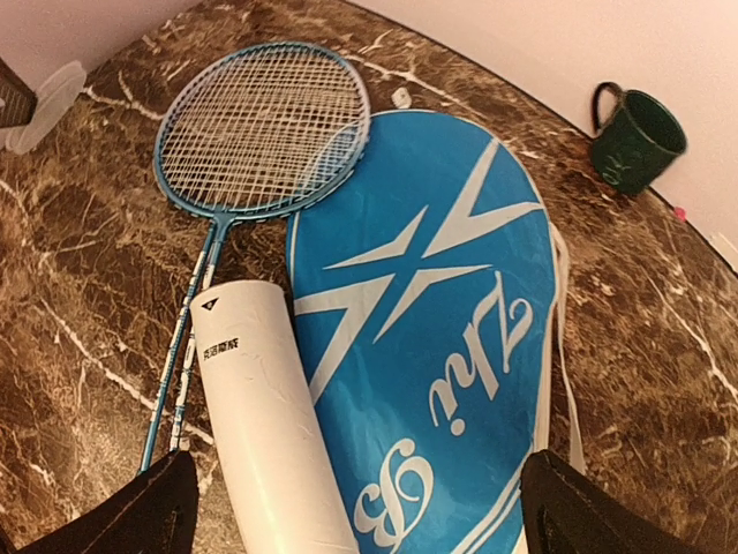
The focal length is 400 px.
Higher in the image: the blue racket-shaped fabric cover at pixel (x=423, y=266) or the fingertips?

the blue racket-shaped fabric cover at pixel (x=423, y=266)

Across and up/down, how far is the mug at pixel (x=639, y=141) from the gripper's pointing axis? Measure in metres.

right by 0.271 metres, then up by 0.077 metres

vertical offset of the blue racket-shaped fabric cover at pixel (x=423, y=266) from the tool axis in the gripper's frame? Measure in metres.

down by 0.035 metres

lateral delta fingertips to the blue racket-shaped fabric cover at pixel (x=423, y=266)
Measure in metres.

right by 0.049 metres

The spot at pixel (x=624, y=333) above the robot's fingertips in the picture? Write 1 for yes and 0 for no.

1

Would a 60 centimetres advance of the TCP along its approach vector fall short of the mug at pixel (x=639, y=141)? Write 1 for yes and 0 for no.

0

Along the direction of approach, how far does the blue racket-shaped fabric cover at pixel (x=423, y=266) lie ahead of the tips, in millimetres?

around 214 millimetres

